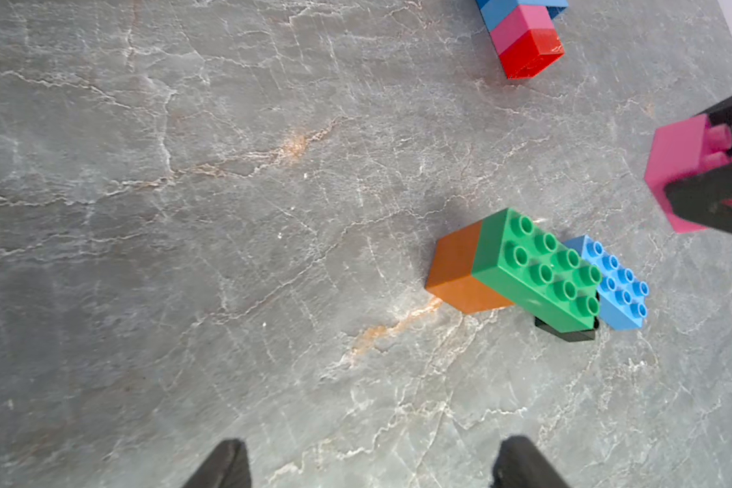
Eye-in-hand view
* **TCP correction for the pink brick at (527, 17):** 5 in to the right, 2 in up.
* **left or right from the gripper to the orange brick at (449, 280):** Right.
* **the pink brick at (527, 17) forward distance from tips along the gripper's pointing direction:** 11 in.
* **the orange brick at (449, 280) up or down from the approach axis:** Down.
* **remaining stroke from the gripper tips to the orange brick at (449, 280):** 5 in.
